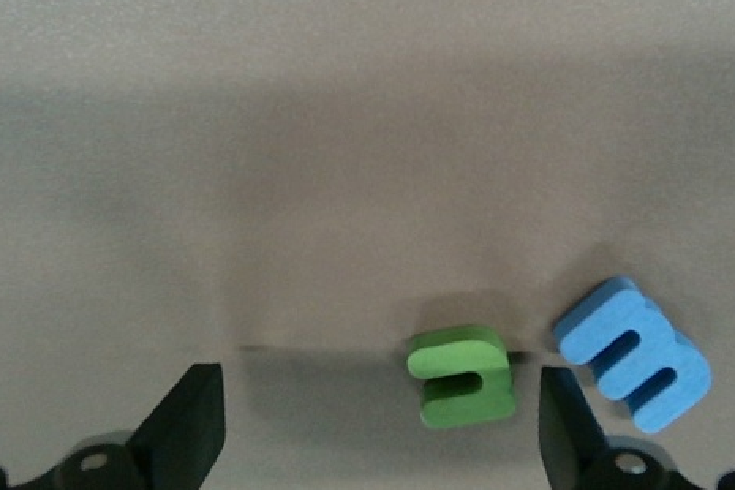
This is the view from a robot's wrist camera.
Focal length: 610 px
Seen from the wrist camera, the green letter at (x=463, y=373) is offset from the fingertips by 0.02 m to the right.
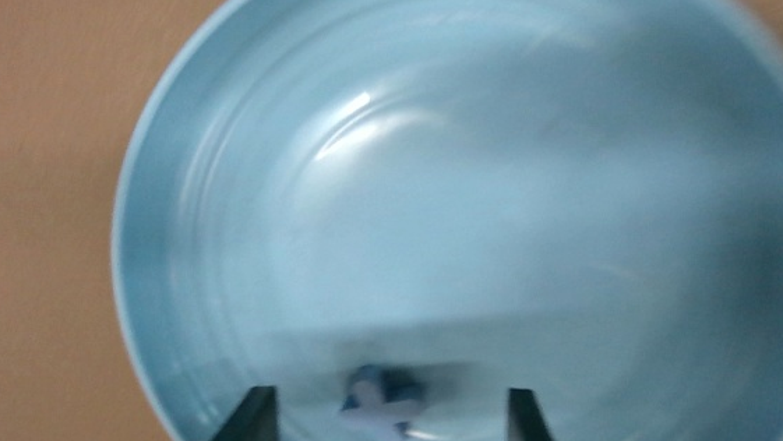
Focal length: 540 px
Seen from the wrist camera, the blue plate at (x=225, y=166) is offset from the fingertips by 0.05 m to the left.
